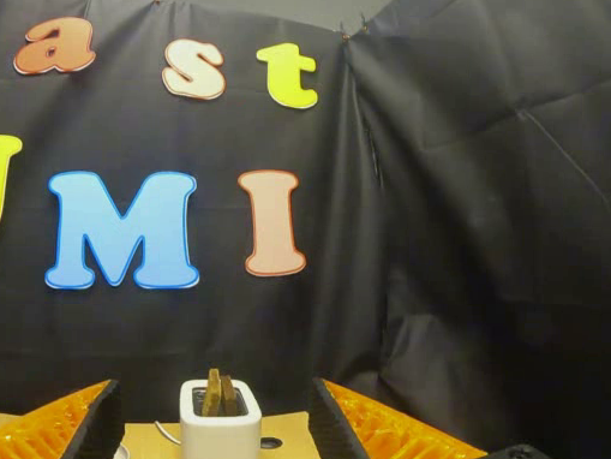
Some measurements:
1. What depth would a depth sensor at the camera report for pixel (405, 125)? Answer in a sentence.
From where the picture was taken, pixel (405, 125) is about 999 mm away.
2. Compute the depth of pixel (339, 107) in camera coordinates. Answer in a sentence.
Along the camera's viewing axis, pixel (339, 107) is 1187 mm out.
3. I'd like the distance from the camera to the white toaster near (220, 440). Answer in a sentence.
Seen from the camera, the white toaster near (220, 440) lies at a depth of 453 mm.
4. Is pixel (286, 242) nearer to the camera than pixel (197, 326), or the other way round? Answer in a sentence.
Of pixel (197, 326) and pixel (286, 242), the lower depth value goes to pixel (197, 326).
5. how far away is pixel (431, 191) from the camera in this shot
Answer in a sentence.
The estimated depth of pixel (431, 191) from the camera is 913 mm.
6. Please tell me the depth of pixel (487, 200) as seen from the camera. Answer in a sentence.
Pixel (487, 200) sits 752 mm from the camera.
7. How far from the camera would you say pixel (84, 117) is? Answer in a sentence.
The z-distance from the camera to pixel (84, 117) is 812 mm.
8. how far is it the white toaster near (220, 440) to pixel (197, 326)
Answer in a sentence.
A straight line from the white toaster near (220, 440) to pixel (197, 326) would be 437 mm long.
